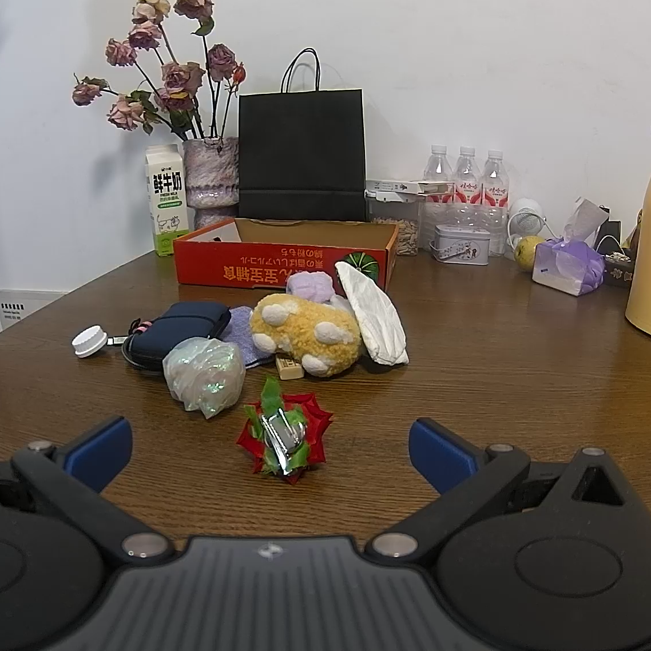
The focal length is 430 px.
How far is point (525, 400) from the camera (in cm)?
32.3
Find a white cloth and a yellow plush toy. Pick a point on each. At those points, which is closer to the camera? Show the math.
White cloth: pixel (377, 316), depth ≈ 39.6 cm
Yellow plush toy: pixel (316, 334), depth ≈ 35.8 cm
Compare the depths: 35.8 < 39.6
Answer: yellow plush toy
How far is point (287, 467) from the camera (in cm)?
25.0
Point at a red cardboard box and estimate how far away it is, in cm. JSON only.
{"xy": [240, 251], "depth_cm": 60.1}
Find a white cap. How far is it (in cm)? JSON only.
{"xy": [87, 342], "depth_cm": 42.5}
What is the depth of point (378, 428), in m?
0.31
